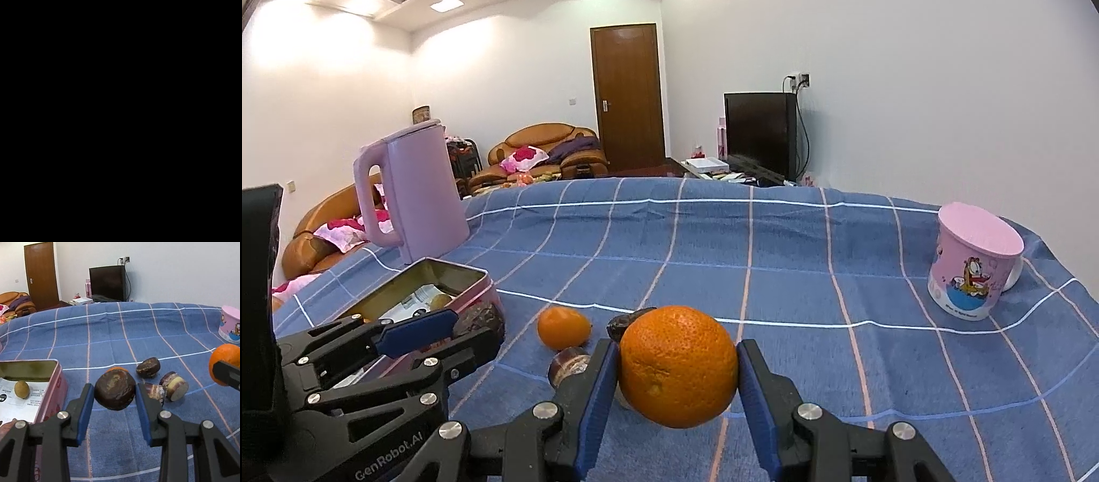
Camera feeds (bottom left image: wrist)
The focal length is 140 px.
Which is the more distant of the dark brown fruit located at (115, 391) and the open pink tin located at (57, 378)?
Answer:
the open pink tin
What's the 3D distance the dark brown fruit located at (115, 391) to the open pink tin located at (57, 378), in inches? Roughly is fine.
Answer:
4 inches
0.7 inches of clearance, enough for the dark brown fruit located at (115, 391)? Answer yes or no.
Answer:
no
